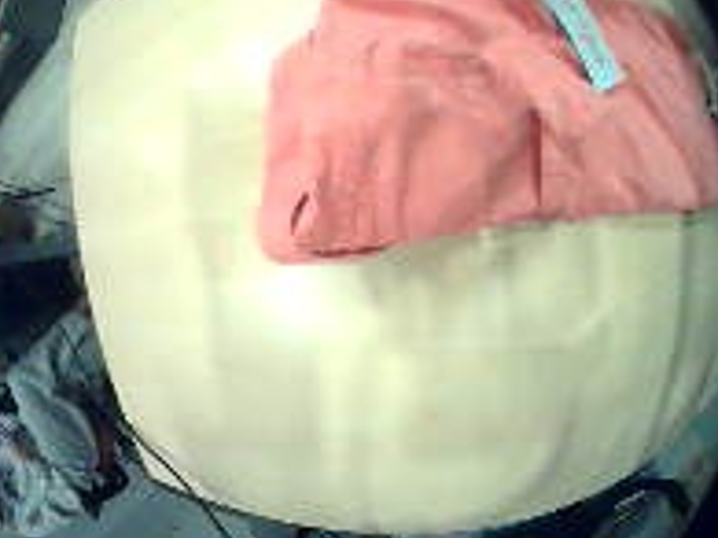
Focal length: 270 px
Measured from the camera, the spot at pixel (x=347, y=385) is 22 centimetres away.
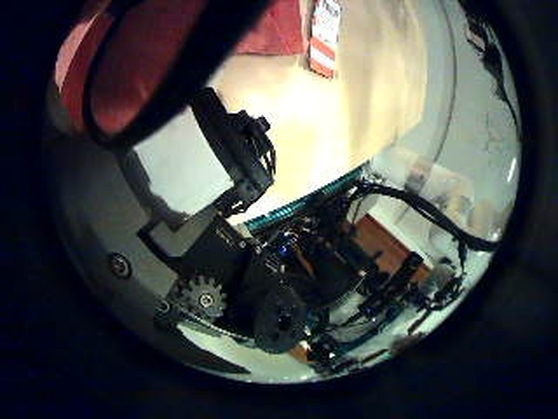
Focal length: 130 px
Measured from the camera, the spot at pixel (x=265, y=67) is 9 centimetres away.
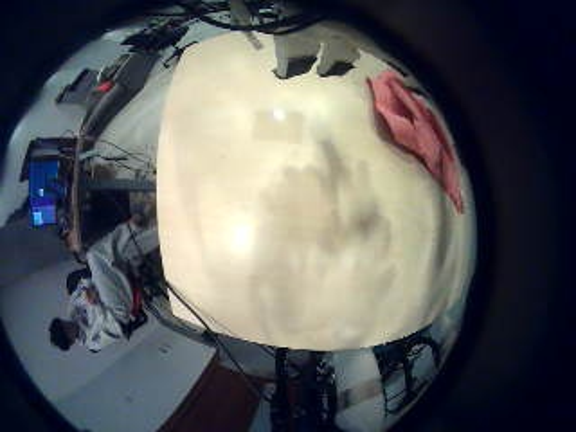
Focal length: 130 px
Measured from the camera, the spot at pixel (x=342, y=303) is 15 centimetres away.
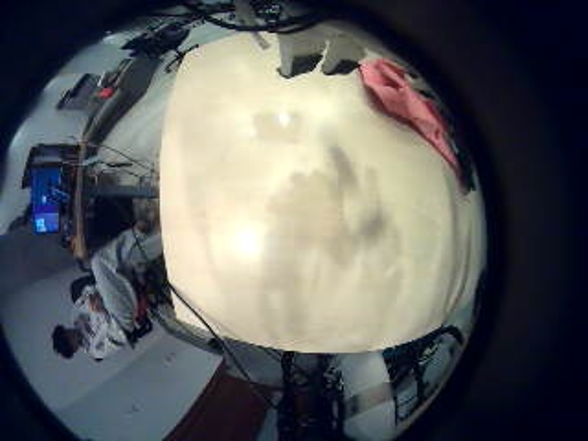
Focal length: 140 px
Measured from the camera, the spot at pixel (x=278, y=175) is 16 centimetres away.
